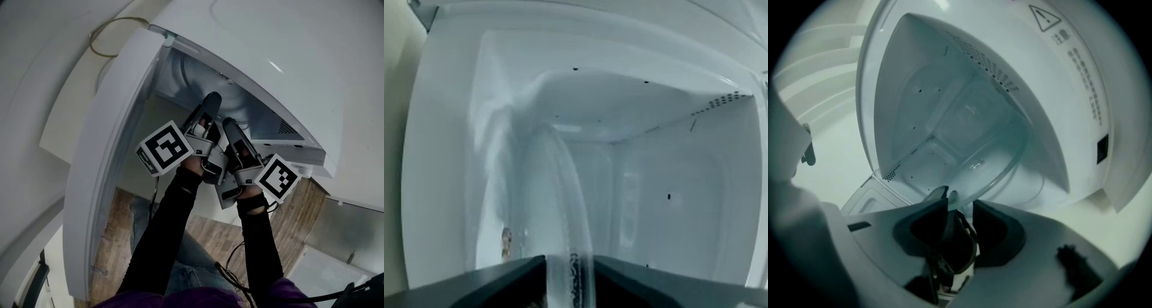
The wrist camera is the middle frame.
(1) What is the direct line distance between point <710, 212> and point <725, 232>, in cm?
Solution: About 2.5 cm, straight-line.
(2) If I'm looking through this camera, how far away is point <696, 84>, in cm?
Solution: 10.7 cm, roughly.
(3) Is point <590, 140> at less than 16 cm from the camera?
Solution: No.
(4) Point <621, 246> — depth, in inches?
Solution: Its depth is about 11.9 in.
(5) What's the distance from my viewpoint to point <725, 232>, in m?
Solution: It's roughly 0.118 m from the lens.
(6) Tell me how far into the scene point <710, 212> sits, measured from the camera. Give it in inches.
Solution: I'd estimate 5.5 in.
